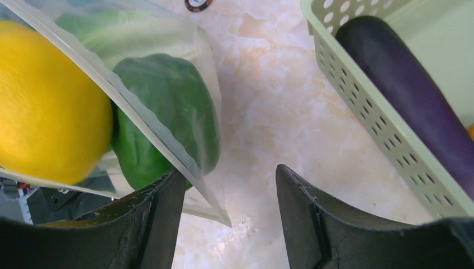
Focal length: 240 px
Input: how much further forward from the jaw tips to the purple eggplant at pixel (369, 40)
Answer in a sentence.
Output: The approach depth from the fingertips to the purple eggplant at pixel (369, 40) is about 0.095 m.
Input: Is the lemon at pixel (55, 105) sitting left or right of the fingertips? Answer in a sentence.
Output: To line up with the lemon at pixel (55, 105), the gripper must shift left.
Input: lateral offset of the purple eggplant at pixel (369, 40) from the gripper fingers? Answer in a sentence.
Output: The TCP must translate sideways to align with the purple eggplant at pixel (369, 40), by 0.107 m to the right.
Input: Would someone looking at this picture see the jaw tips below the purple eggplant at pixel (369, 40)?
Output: Yes.
